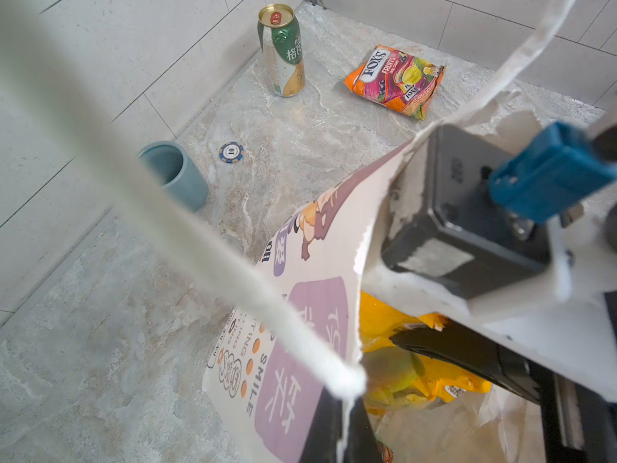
In this shot, the vertical image direction of the poker chip with respect to the yellow-orange snack packet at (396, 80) is down.
Toward the blue cup at (164, 156), the poker chip at (231, 152) needs a camera-frame move of 3 in left, 1 in down and 3 in back.
In the frame, the yellow-orange snack packet relative to the poker chip is on the right.
